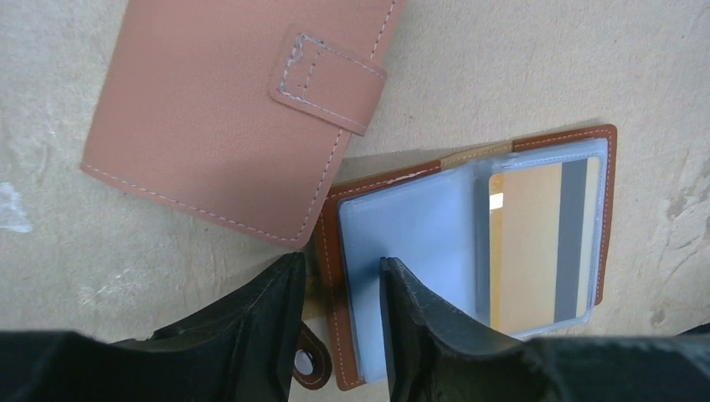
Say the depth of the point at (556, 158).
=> 15.8 cm
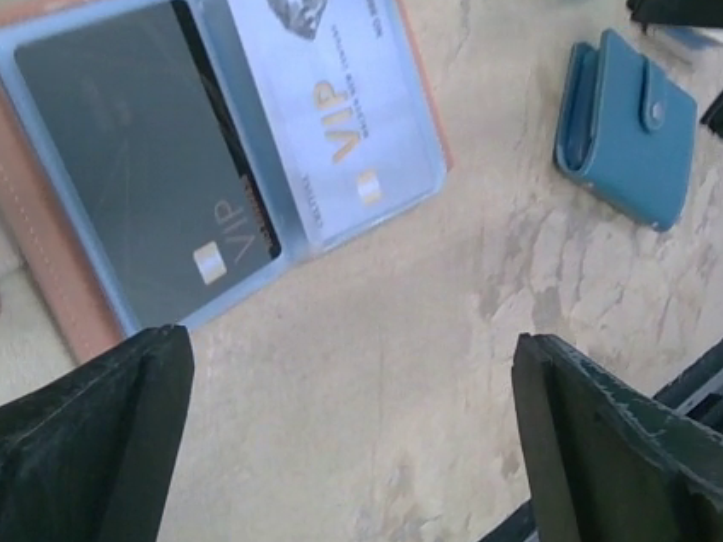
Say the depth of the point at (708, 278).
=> 48.4 cm
